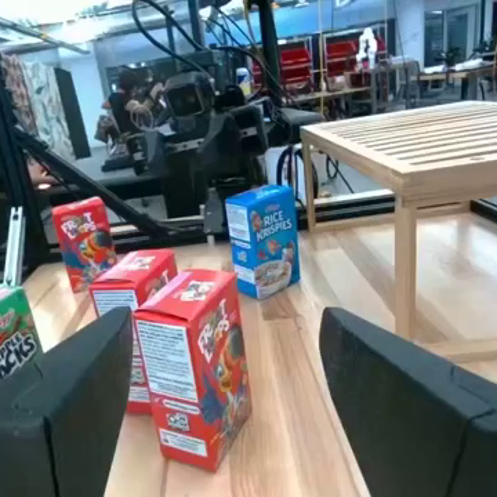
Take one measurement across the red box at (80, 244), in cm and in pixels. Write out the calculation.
Actual span ≈ 7.7 cm
Edges: (60, 250), (111, 237)
Apparent span = √((111 - 60)² + (250 - 237)²) = 53 px
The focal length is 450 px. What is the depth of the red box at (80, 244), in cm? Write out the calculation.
Distance = focal length × actual span / apparent span = 450 × 7.7 / 53 = 65.4 cm
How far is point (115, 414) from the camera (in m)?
0.089
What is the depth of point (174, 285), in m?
0.316
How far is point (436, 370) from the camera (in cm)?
7.2
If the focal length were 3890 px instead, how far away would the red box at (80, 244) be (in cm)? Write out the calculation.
Distance = focal length × actual span / apparent span = 3890 × 7.7 / 53 = 565.2 cm
